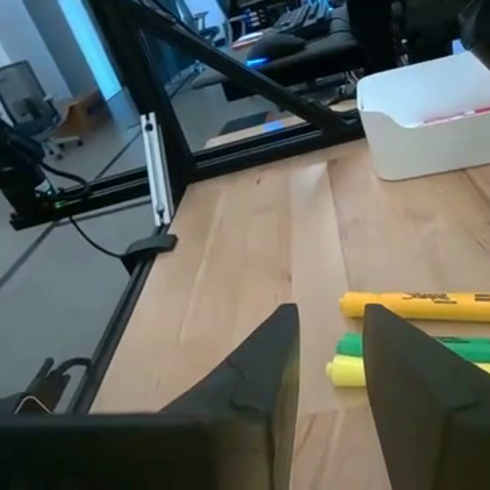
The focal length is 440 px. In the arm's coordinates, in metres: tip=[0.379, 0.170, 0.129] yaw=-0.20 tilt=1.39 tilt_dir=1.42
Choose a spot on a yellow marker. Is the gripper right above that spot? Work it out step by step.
Yellow marker: pixel (466, 306)
Where the gripper would land: below the picture
Error right in the picture ≈ 0.067 m
Error up in the picture ≈ 0.134 m
Picture right, in the arm's axes = (cos(yaw), sin(yaw)) = (cos(-0.20), sin(-0.20)) = (0.980, -0.199)
Picture up, in the arm's axes = (-sin(yaw), cos(yaw)) = (0.199, 0.980)
Move = error right · picture right + error up · picture up = 0.067 · (0.980, -0.199) + 0.134 · (0.199, 0.980) = (0.092, 0.118) m
Target = tip + move = (0.379, 0.170) + (0.092, 0.118) = (0.471, 0.288) m
Distance to move = √(0.092² + 0.118²) = 0.150 m
Lined up (within 0.02 m)? 0.150 ≥ 0.02, so no
